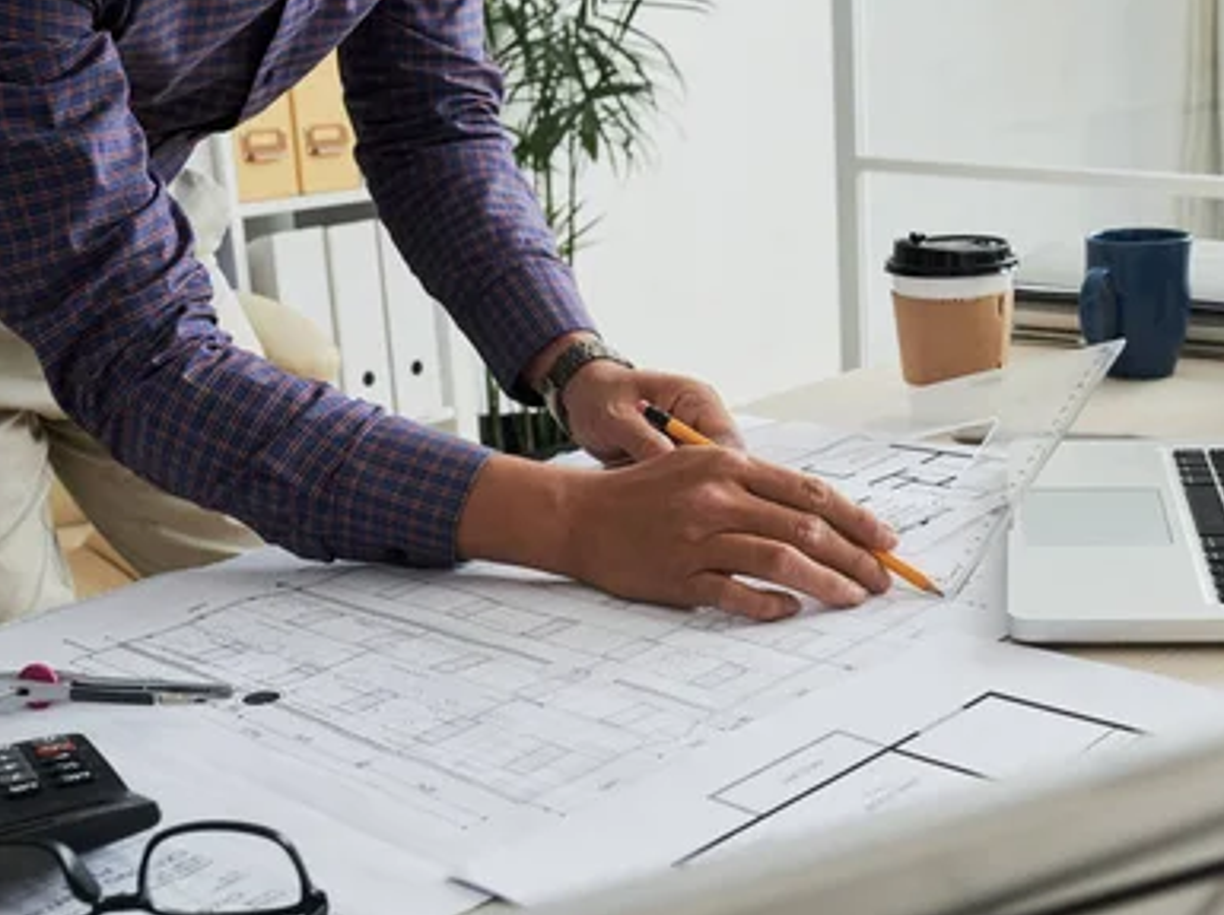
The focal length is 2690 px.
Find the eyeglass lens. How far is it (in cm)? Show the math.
Position in the image: (220, 875)
Endpoints: (141, 875), (303, 881)
Size in the image = sqrt((303 - 141)**2 + (881 - 875)**2) = 162 px
Actual size ~ 5.8 cm
Depth = focal length * actual size / size in the image = 2690 * 5.8 / 162 = 96.3 cm
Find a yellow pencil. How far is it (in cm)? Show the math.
Position in the image: (707, 443)
Endpoints: (643, 408), (945, 595)
Size in the image = sqrt((945 - 643)**2 + (595 - 408)**2) = 355 px
Actual size ~ 17.9 cm
Depth = focal length * actual size / size in the image = 2690 * 17.9 / 355 = 135.6 cm
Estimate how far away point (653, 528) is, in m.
1.199
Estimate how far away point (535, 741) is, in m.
1.061
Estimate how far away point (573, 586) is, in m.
1.231
